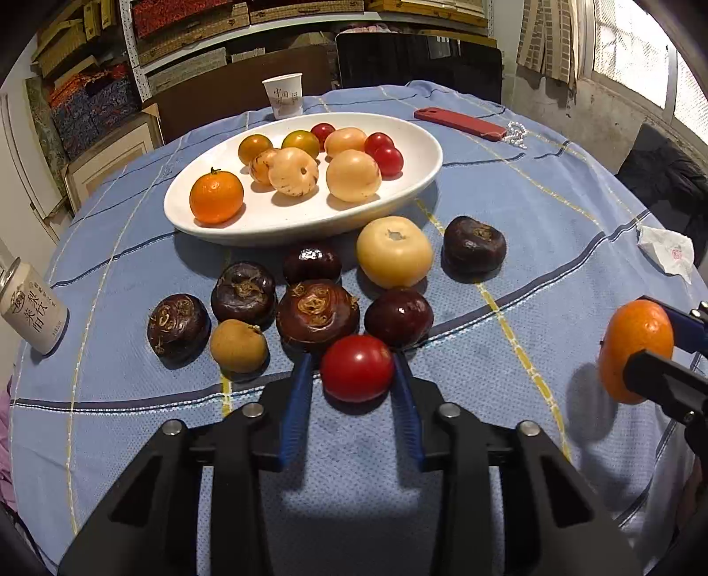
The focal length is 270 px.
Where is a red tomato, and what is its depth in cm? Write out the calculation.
Position in the image: (357, 364)
Edge pixels: (320, 370), (394, 367)
Apparent size = √((394 − 320)² + (370 − 367)²) = 74 px
Actual size ≈ 3.1 cm
Distance = focal length × actual size / apparent size = 270 × 3.1 / 74 = 11.3 cm
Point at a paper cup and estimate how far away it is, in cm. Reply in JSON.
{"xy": [283, 91], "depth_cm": 36.5}
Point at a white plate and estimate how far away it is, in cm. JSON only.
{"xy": [271, 216], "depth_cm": 19.8}
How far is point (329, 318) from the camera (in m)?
0.128
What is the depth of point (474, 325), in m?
0.140
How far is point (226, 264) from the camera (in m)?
0.182
